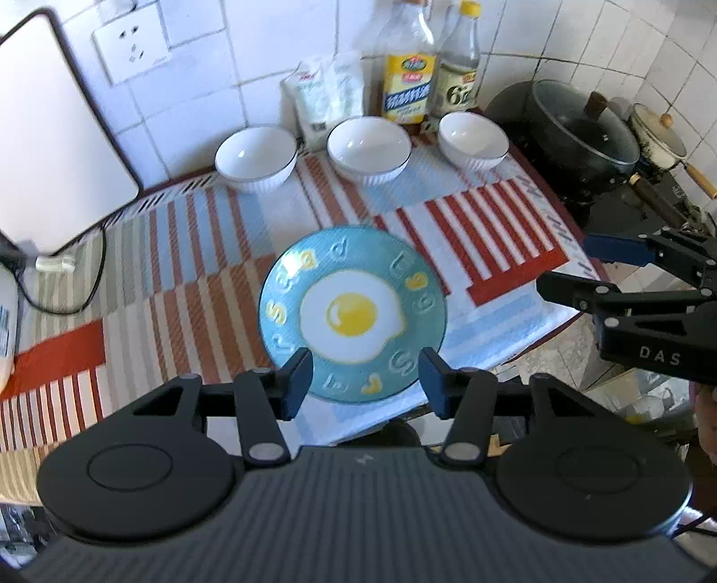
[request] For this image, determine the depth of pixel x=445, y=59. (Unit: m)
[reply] ~0.442 meters
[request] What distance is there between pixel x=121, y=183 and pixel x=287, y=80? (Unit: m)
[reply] ~0.303 meters
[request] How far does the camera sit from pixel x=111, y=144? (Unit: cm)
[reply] ~35.2 centimeters
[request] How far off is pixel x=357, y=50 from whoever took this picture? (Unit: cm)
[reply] ~42.6 centimeters
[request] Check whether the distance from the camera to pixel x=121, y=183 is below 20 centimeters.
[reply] Nope
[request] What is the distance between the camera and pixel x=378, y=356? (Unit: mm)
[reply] ~351 millimeters
